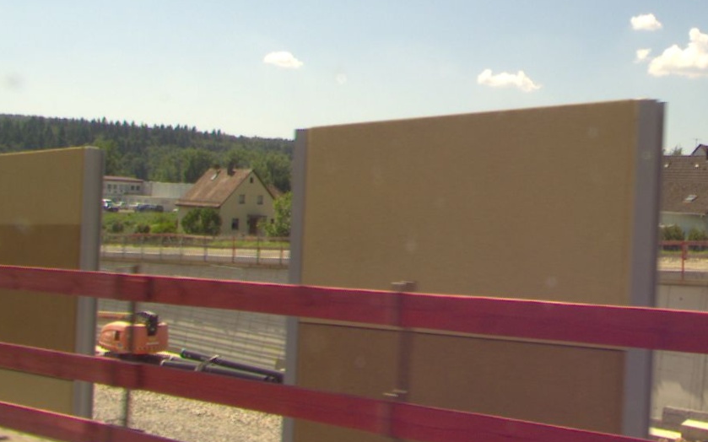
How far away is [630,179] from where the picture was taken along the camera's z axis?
8.08 m

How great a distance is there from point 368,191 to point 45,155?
24.8 ft

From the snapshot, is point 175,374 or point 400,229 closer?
point 400,229

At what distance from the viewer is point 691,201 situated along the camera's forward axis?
61.4m

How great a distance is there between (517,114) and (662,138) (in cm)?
169

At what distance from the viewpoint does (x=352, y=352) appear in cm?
1071

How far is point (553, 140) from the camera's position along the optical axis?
8.68 metres

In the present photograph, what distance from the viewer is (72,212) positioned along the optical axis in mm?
15170

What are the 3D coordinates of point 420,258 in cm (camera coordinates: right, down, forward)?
(81, 43, 993)

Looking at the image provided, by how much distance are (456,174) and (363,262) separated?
5.85 feet

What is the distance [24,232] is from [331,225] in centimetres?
757

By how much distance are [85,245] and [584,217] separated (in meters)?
9.37

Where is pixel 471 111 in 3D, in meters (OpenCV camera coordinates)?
(1.37, -1.22, 9.53)

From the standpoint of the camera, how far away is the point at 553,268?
341 inches

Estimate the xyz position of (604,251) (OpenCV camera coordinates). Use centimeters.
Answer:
(257, 31, 824)

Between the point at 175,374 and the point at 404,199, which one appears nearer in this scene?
the point at 404,199

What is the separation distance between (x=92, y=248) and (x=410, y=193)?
6.99 metres

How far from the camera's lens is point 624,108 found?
26.6 feet

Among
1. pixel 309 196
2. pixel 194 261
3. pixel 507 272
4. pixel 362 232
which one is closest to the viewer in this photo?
pixel 507 272

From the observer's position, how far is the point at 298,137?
11442 millimetres

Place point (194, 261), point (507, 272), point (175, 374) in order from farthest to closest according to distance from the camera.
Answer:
point (194, 261) → point (175, 374) → point (507, 272)

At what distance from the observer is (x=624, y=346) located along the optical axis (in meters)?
8.12
